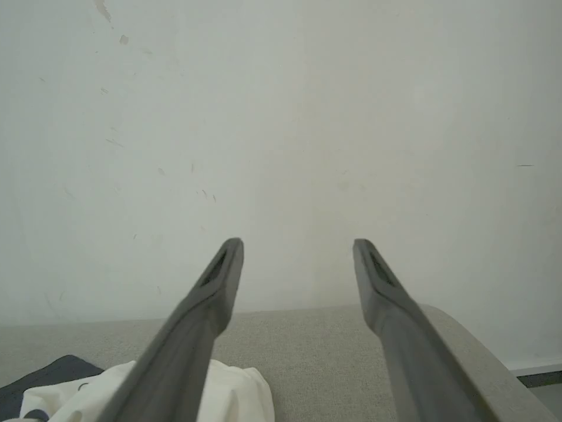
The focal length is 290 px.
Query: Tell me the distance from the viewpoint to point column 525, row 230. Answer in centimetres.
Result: 57.7cm.
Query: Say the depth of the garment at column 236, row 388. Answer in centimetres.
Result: 26.9cm.
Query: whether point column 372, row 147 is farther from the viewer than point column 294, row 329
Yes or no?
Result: Yes.
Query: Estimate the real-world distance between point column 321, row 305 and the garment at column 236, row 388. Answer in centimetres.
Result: 40.3cm.
